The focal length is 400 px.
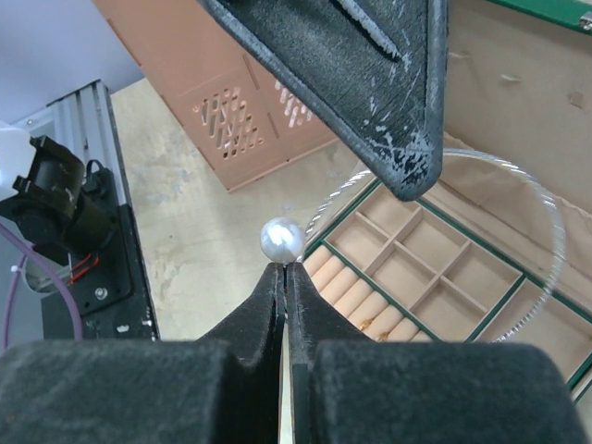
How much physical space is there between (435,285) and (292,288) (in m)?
0.255

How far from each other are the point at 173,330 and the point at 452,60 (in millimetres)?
364

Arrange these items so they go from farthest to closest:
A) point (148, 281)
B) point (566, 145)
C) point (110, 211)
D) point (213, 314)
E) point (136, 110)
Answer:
point (136, 110) > point (110, 211) > point (148, 281) > point (213, 314) > point (566, 145)

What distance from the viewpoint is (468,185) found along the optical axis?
13.36 inches

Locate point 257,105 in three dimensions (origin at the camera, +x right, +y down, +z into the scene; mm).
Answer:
(-38, -115, 401)

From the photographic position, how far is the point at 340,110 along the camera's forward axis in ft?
0.336

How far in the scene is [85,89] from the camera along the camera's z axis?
64.7 cm

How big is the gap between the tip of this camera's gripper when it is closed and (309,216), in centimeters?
30.3

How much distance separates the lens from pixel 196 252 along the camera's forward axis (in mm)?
464

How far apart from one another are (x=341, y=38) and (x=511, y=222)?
29.0 centimetres

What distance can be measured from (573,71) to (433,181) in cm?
20.4

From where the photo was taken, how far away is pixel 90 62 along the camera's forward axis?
62.3cm

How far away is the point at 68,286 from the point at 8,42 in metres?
0.369

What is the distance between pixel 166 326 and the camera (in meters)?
0.430

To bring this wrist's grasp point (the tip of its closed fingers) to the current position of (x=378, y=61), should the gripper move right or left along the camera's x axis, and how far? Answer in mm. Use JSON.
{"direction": "right", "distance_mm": 24}

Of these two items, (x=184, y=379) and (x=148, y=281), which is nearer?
(x=184, y=379)

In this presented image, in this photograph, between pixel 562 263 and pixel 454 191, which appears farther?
pixel 454 191

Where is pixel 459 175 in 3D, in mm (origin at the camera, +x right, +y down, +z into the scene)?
(138, -39, 341)

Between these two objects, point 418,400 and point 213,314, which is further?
point 213,314

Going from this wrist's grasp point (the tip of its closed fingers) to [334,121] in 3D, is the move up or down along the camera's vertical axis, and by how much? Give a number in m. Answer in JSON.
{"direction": "up", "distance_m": 0.043}

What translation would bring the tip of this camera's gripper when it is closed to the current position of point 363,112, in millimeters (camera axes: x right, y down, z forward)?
(21, -45, -48)

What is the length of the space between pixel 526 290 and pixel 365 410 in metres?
0.339

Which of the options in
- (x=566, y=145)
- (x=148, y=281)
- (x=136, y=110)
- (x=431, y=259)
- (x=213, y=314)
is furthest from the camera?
(x=136, y=110)

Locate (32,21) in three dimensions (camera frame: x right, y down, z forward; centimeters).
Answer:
(-36.5, -27.8, 54.9)

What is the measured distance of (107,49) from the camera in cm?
61.7

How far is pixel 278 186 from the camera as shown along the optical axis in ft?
1.573

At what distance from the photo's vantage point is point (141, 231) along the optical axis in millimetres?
497
